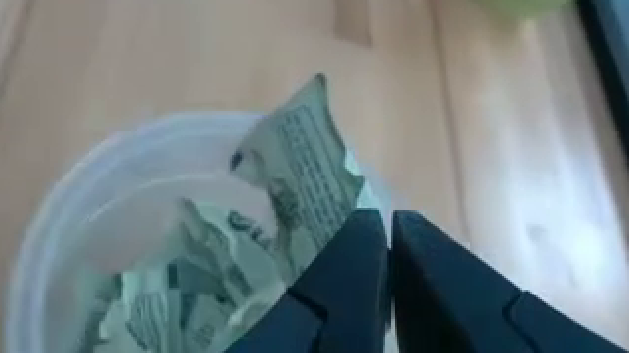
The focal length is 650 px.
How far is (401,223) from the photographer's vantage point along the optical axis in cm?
10.0

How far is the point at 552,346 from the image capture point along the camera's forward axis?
0.064m

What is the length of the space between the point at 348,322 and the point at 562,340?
0.022 meters

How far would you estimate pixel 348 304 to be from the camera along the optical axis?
0.073 meters

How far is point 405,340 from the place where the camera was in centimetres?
9.4

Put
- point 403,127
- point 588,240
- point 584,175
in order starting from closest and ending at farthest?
point 403,127 < point 588,240 < point 584,175

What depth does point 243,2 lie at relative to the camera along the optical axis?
1.035 feet

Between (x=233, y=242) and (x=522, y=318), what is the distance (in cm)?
12.5

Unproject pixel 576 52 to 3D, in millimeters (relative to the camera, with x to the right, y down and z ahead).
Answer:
(183, -87, 438)

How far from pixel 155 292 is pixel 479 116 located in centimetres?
23.3

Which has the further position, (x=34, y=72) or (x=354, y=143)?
(x=354, y=143)

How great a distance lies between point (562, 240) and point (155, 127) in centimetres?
24.9

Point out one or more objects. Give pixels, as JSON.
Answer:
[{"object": "clear cup", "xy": [76, 258]}]

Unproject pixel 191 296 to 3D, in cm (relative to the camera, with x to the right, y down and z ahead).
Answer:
(-3.4, 3.3, 18.2)

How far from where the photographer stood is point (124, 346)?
6.43 inches

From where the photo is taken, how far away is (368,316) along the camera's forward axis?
0.070 meters

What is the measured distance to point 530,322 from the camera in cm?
6.8

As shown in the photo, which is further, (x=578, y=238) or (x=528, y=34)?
(x=528, y=34)
